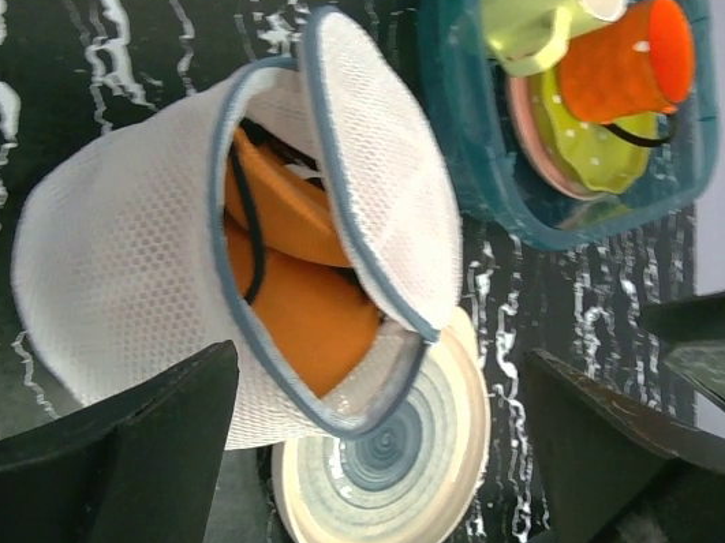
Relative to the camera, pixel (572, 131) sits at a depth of 49.4 centimeters.
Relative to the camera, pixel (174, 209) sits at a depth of 18.6 centimeters.
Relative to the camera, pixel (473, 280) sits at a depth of 45.1 centimeters.
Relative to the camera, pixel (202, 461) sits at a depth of 12.1 centimeters.
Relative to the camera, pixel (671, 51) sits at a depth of 42.9 centimeters.
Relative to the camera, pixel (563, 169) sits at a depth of 48.2 centimeters.
